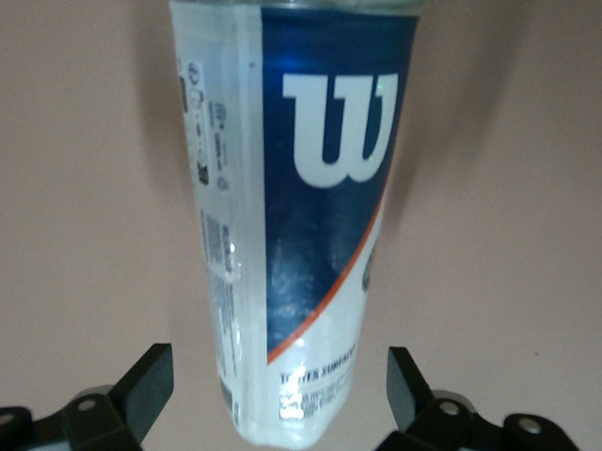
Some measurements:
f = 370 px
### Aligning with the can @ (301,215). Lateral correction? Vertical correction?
I'd say 0.01 meters to the right and 0.07 meters up.

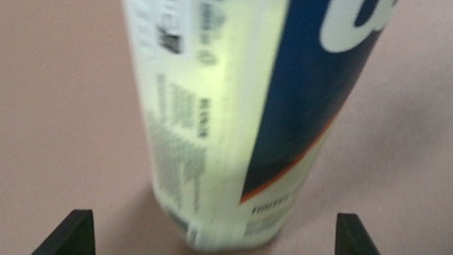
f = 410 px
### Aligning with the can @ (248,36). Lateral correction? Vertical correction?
I'd say 0.01 meters to the right and 0.08 meters up.

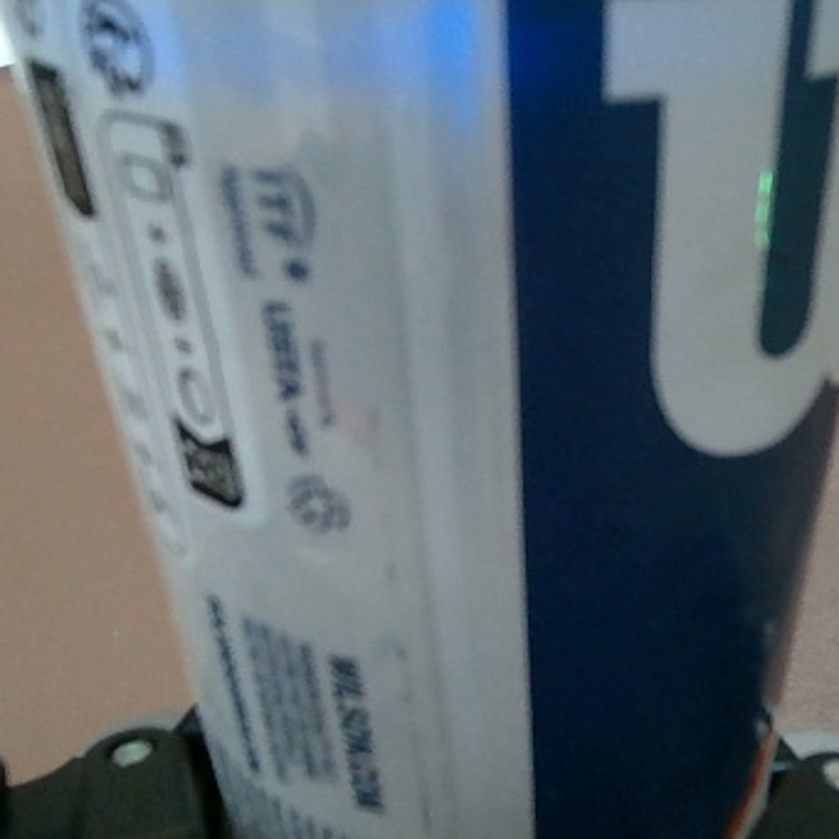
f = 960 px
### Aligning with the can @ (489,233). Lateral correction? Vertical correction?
I'd say 0.01 meters to the right and 0.08 meters up.

